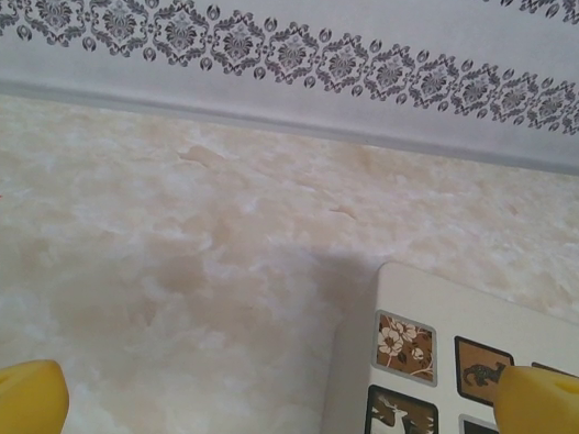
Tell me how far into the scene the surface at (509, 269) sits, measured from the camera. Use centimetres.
44.8 cm or so.
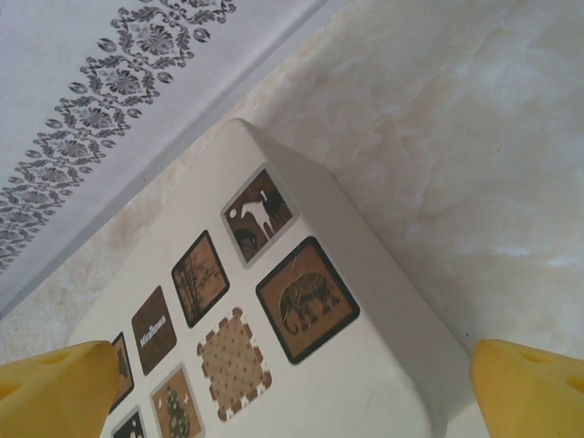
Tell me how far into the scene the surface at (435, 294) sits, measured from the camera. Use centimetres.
19.5 cm or so.
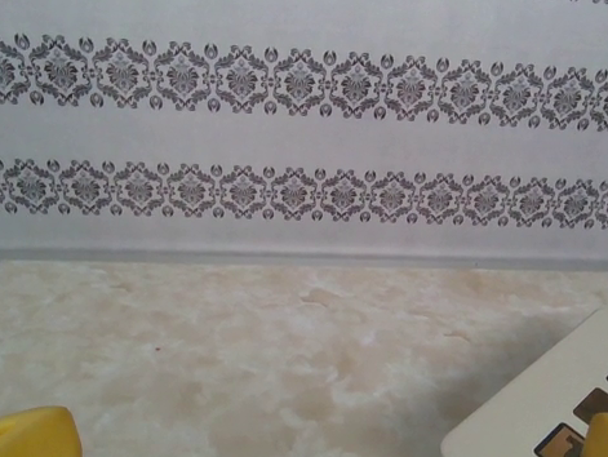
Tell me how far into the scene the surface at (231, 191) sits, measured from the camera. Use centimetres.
60.8 cm or so.
